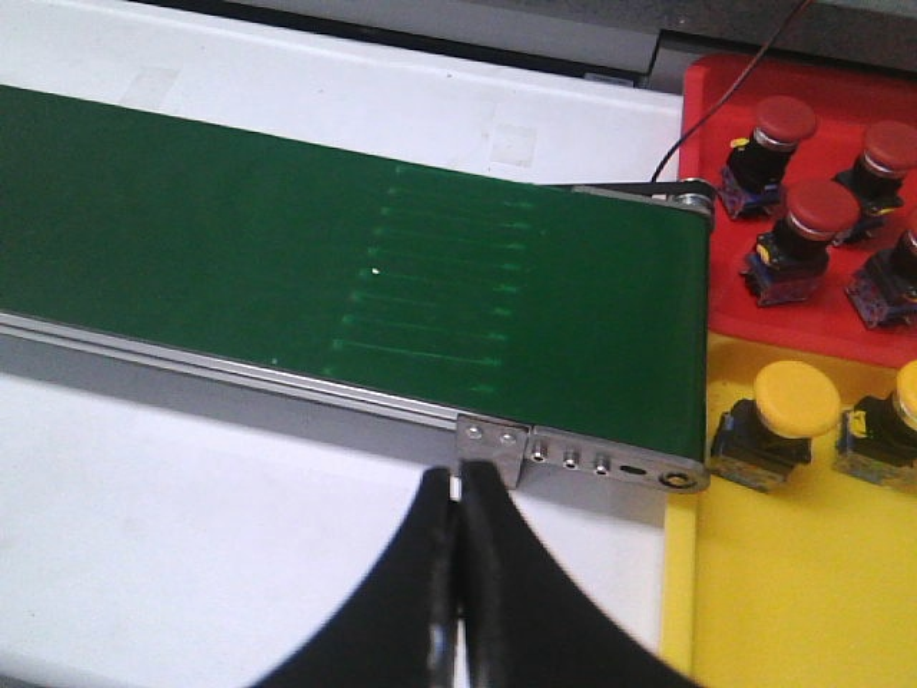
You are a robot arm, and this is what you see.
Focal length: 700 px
**Question:** Would a person facing the camera need to reach to their right to get the red button @ <784, 118>?
**Answer:** no

**Question:** Sharing only one half of the picture, left or right, which half would mostly leave out the yellow button @ <797, 400>?
**Answer:** left

**Question:** If I widen the canvas only on the side where the yellow button @ <797, 400> lies relative to the gripper, do I extend the left or right edge?
**Answer:** right

**Question:** Hooking the red button @ <784, 118> and towing it rightward across the picture would take it which way, away from the centre or toward the centre?
**Answer:** away from the centre

**Question:** Is the yellow tray @ <791, 581> most distant from the right or left edge of the photo?
**Answer:** left

